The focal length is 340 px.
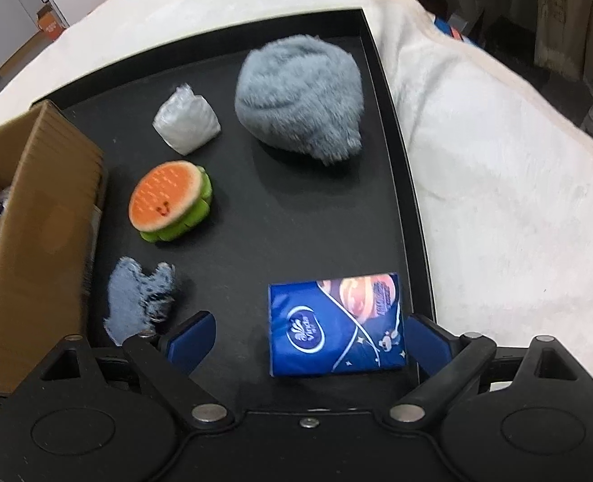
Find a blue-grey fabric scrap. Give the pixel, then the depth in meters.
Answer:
(137,293), 0.195 meters

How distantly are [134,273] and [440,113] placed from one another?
0.824 ft

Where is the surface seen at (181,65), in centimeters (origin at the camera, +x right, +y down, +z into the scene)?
(-12.3, -18.4, 30.7)

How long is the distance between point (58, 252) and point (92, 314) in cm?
6.0

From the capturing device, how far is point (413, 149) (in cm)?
22.8

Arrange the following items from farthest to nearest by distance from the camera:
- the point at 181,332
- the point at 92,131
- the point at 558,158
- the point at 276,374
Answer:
1. the point at 92,131
2. the point at 558,158
3. the point at 276,374
4. the point at 181,332

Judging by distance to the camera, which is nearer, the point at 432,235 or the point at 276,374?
the point at 276,374

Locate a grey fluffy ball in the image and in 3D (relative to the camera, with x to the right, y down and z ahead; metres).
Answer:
[300,100], at (0.002, -0.082, 0.185)

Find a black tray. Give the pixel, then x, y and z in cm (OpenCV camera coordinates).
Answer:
(395, 127), at (6.4, -7.4, 20.3)

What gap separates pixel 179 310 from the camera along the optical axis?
0.696 feet

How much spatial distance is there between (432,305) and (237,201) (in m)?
0.148

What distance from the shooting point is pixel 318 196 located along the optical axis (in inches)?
8.91

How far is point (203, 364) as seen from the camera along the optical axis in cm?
19.7

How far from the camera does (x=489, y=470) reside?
3.7cm

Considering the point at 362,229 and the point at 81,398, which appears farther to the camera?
the point at 362,229

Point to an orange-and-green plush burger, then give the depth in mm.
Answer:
(169, 202), 206 mm

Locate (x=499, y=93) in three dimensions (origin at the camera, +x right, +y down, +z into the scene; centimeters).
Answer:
(17.2, -12.6, 22.9)

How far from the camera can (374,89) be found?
0.253 m

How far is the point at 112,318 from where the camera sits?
19.8cm

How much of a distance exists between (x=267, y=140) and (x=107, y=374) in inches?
7.00

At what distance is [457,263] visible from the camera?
192 mm

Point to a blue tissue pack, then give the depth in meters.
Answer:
(336,325), 0.172 meters

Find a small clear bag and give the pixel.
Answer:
[185,120]
